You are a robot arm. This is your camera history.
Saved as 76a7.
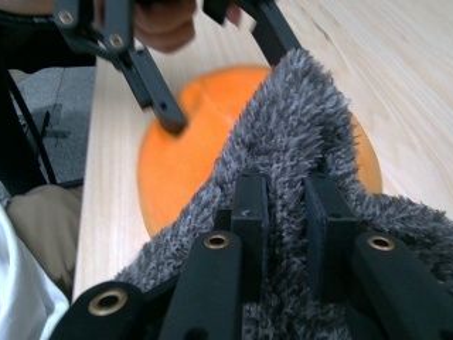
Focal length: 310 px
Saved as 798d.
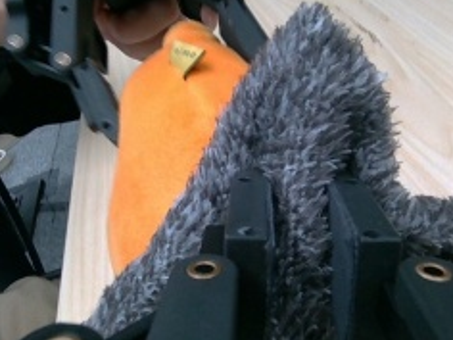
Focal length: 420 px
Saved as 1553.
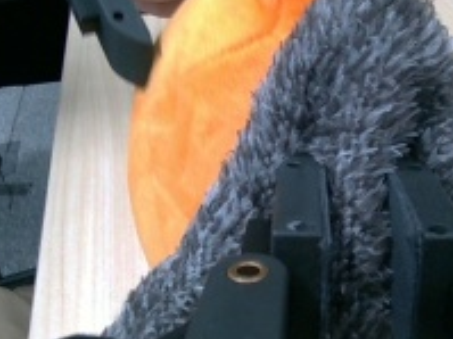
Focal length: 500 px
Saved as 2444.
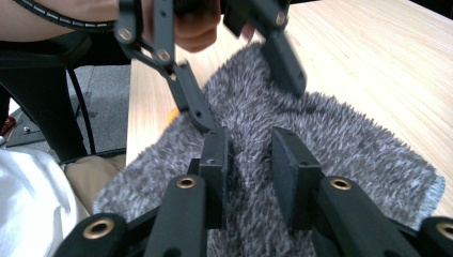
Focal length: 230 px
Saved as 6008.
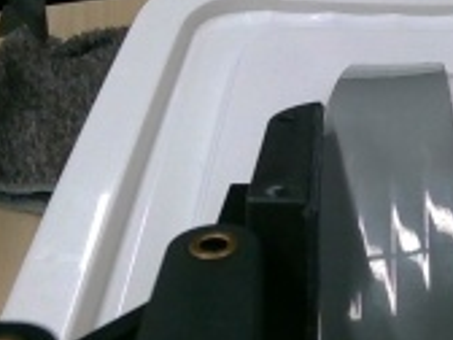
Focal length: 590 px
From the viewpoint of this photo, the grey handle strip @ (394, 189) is 9 cm away.
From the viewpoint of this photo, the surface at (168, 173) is 15 cm away.
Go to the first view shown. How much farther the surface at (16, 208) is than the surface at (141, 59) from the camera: 19 cm.
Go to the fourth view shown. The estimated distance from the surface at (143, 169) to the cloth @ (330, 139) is 10 cm.
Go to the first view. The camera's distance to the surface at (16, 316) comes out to 25 cm.
